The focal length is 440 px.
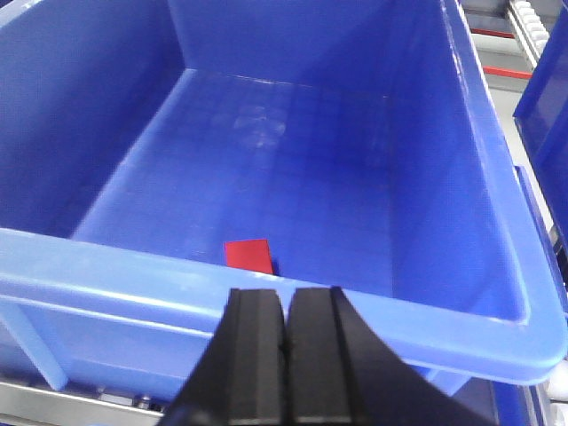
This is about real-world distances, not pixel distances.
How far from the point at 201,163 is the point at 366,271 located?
0.686ft

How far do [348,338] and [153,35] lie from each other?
0.543m

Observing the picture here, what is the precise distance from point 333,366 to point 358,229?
345 millimetres

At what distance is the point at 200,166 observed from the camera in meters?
0.472

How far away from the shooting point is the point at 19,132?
1.132 ft

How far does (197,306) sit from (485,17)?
1.079 m

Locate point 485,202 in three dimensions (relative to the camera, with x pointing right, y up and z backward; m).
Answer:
(0.104, -0.002, -0.229)

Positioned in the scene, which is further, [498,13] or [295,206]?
[498,13]

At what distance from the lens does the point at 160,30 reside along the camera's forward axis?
559 mm

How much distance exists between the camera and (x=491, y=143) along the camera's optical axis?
0.834ft

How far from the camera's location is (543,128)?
1.705 feet

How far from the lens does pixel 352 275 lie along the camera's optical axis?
38.2 cm

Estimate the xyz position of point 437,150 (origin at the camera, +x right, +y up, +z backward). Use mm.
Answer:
(114, 36, -327)

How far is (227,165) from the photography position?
1.563ft

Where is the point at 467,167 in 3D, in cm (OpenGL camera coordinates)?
(10.9, 1.9, -26.4)

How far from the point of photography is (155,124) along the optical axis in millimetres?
519

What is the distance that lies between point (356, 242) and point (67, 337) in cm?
25.2

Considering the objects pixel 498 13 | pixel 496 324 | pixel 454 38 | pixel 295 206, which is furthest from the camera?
pixel 498 13

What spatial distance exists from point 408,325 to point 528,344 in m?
0.044

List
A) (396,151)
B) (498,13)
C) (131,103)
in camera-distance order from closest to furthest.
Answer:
(396,151) → (131,103) → (498,13)

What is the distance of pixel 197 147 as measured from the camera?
0.494 m

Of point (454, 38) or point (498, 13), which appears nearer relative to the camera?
point (454, 38)

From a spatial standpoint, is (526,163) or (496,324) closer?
(496,324)
